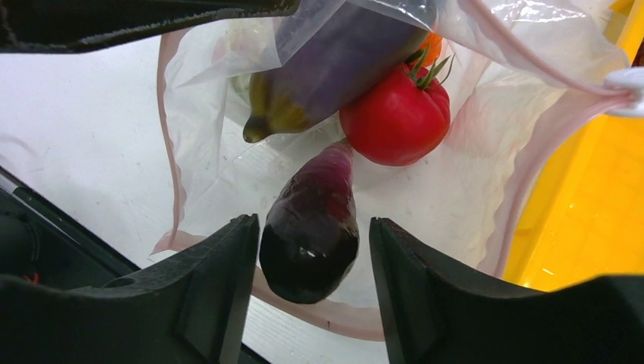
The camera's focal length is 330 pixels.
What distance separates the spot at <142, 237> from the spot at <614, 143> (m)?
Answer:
Approx. 0.444 m
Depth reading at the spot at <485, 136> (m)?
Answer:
Approx. 0.309 m
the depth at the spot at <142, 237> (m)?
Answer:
Approx. 0.293 m
